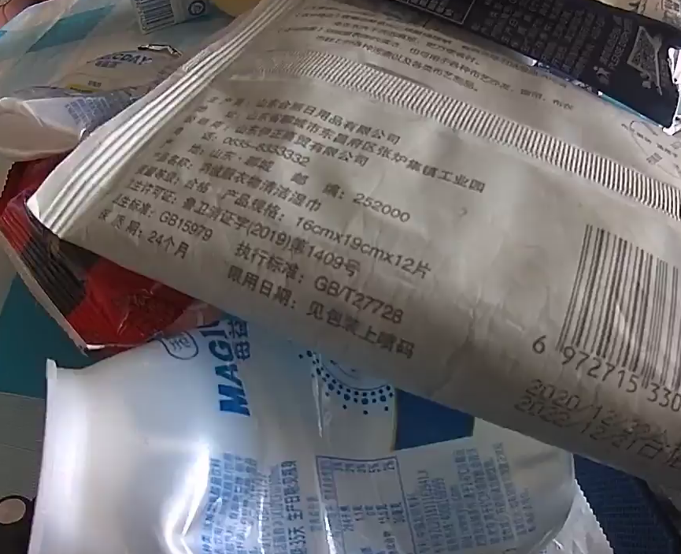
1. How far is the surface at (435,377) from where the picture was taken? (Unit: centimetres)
6.8 centimetres.
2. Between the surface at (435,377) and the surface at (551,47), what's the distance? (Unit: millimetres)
97 millimetres.
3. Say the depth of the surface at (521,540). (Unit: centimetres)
7.0 centimetres.
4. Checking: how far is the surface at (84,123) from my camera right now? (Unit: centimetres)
12.9 centimetres.
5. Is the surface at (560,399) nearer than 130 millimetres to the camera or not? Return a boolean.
True
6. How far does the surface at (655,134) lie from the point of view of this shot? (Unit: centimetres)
9.3 centimetres.
